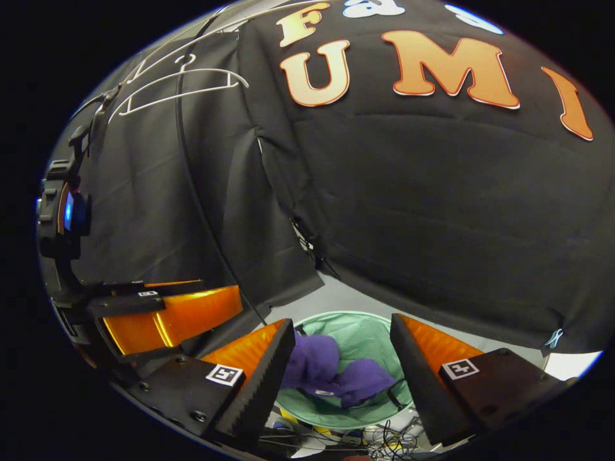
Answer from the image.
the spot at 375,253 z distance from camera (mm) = 754
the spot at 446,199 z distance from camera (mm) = 476
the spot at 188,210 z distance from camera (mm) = 815
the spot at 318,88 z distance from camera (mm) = 548
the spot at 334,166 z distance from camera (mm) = 697
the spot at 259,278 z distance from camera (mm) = 1083
